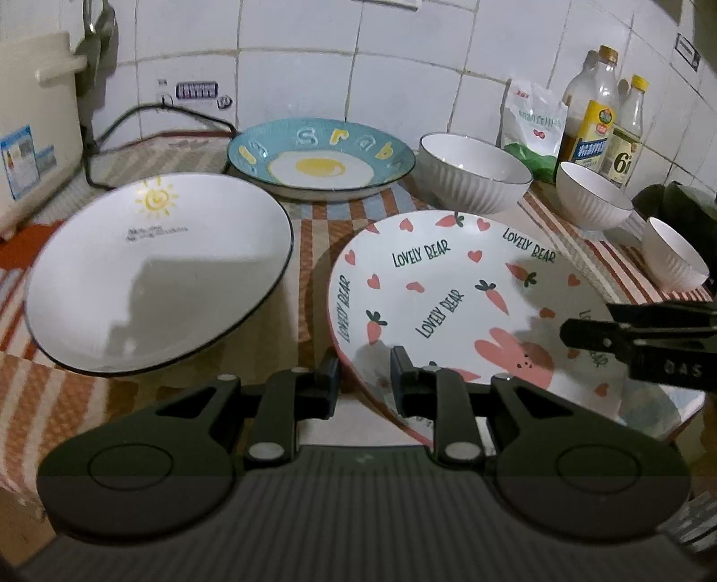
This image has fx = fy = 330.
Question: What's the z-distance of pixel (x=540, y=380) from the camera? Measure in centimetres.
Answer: Depth: 18.2 centimetres.

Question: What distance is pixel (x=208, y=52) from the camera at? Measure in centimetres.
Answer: Pixel (x=208, y=52) sits about 32.8 centimetres away.

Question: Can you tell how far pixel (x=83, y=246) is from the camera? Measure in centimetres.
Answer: The depth is 19.7 centimetres.

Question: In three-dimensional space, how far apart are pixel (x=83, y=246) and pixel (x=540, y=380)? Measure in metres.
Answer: Roughly 0.347 metres in a straight line.

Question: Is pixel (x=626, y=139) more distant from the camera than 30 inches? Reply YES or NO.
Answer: NO

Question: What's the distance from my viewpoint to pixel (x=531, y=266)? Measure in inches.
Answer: Looks like 9.7 inches.

